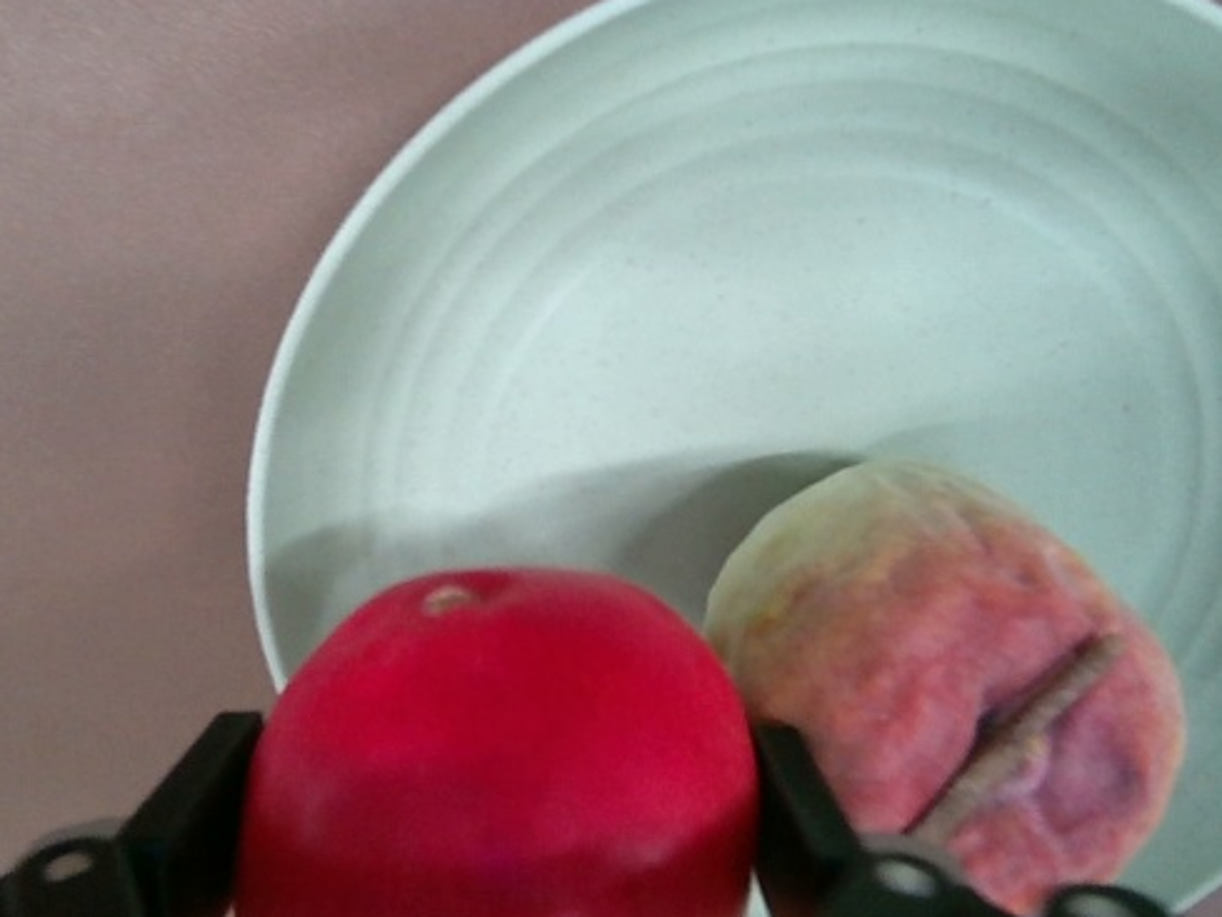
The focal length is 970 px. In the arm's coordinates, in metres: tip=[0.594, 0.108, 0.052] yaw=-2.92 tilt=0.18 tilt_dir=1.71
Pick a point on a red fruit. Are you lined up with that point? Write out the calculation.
Red fruit: at (506, 780)
Where the gripper would land: (532, 602)
Gap right in the image: about 0.002 m
Gap up in the image: about 0.024 m, after correcting for the viewing angle (in raw pixels, the point is below the landing spot)
Image right, in the arm's axes = (cos(yaw), sin(yaw)) = (cos(-2.92), sin(-2.92)) = (-0.976, -0.220)
Image up, in the arm's axes = (-sin(yaw), cos(yaw)) = (0.220, -0.976)
Move = gap right * image right + gap up * image up = 0.002 * (-0.976, -0.220) + 0.024 * (0.220, -0.976) = (0.003, -0.024) m
Goal = tip + move = (0.594, 0.108) + (0.003, -0.024) = (0.597, 0.084) m
Distance to move = sqrt(0.003^2 + (-0.024)^2) = 0.024 m
Lined up (within 0.02 m)? 0.024 >= 0.02, so no
